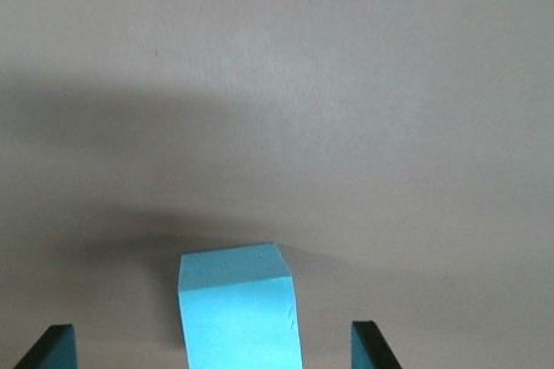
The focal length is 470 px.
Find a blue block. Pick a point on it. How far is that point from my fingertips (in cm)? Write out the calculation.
Where the fingertips would meet: at (214, 328), depth ≈ 16.4 cm
Blue block: at (235, 291), depth ≈ 23.7 cm
Forward = object depth − fingertip depth = 23.7 − 16.4 = 7.3 cm
Right of the fingertips ≈ 0.6 cm
Down from the fingertips ≈ 0.8 cm
Total distance = √(forward² + right² + down²) = √(7.3² + 0.6² + 0.8²) = 7.4 cm
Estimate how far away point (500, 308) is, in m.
0.316
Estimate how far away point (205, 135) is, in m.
0.282
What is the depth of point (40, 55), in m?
0.268
